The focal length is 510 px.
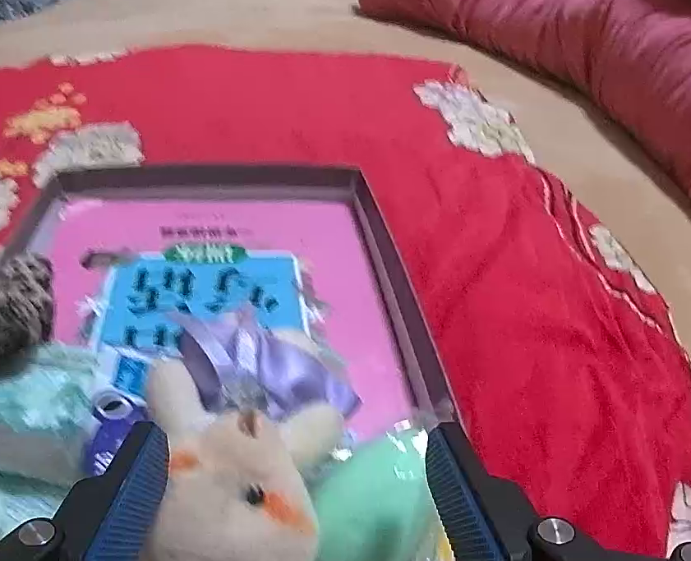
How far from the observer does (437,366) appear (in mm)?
224

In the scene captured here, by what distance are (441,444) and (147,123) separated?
0.460m

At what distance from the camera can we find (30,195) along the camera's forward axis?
1.165 ft

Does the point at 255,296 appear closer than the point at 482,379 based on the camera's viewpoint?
No

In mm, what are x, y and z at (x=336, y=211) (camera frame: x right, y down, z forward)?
(-6, -49, 357)

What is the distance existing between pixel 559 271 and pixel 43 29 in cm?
108.1

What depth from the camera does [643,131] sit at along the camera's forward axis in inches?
22.97

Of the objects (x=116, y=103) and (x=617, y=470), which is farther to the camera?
(x=116, y=103)

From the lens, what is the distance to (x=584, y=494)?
20.2cm

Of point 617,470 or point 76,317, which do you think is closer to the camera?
point 617,470

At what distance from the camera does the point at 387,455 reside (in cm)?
15.0

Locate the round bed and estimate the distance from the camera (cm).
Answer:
(245, 11), 97.0 cm

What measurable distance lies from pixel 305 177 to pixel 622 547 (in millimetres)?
304

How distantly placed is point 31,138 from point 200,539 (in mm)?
479

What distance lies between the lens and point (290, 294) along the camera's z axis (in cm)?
28.8

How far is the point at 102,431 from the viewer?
0.151m

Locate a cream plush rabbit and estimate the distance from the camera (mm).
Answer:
[236, 525], 112 mm

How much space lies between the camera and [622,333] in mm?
301

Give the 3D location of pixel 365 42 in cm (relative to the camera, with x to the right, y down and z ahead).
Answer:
(4.1, -41.6, 81.8)
